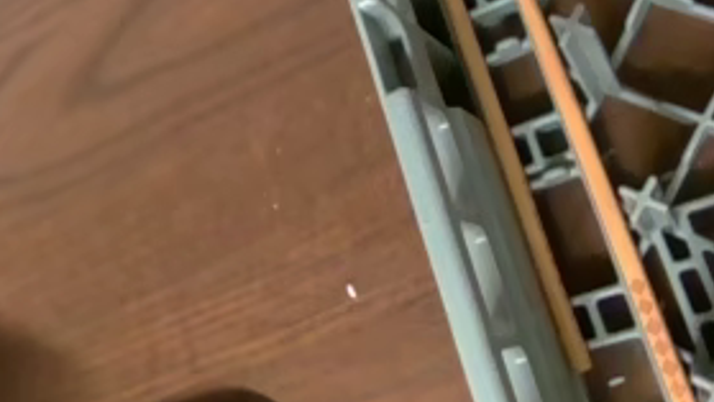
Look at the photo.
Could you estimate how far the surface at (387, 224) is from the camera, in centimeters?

36 centimeters

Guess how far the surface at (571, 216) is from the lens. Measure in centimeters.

32 centimeters

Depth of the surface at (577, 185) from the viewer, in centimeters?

32 centimeters

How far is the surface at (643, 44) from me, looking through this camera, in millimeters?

320 millimeters

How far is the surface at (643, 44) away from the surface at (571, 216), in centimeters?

7 centimeters

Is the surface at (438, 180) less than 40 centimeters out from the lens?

yes

